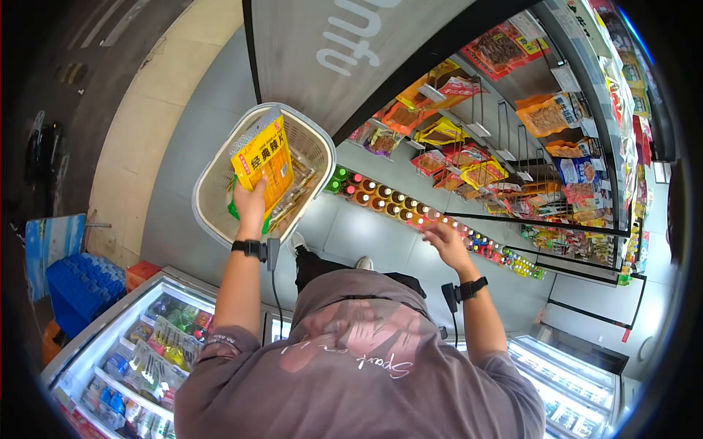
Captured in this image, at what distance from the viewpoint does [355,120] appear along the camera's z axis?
608 mm

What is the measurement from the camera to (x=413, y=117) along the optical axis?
2.984ft

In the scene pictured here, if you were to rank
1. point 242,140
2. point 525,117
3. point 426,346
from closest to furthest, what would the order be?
1. point 426,346
2. point 242,140
3. point 525,117

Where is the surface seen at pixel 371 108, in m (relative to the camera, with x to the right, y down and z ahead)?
(0.068, -0.260, 0.507)

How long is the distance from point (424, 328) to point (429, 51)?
0.45 metres

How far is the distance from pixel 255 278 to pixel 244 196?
0.17 meters

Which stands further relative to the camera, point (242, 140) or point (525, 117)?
point (525, 117)

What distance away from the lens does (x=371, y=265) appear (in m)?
1.45

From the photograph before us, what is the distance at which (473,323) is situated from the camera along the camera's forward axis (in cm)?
37.4

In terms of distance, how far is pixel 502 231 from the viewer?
5.931ft

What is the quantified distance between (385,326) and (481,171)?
1127 mm

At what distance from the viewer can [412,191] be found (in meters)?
1.39

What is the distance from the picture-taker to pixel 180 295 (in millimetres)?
988

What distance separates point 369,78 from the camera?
0.39m

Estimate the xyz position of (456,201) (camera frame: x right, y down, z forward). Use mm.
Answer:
(834, -98, 1518)

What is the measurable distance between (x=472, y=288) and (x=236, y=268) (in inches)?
18.48

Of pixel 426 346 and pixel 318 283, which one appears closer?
pixel 426 346

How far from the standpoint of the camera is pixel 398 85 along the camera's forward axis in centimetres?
37.9

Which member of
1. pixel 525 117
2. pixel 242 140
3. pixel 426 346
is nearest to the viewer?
pixel 426 346

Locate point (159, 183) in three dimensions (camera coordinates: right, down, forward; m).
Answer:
(-1.615, -0.270, 1.473)

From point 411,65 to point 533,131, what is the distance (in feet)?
2.04

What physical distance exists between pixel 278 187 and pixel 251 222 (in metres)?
0.14
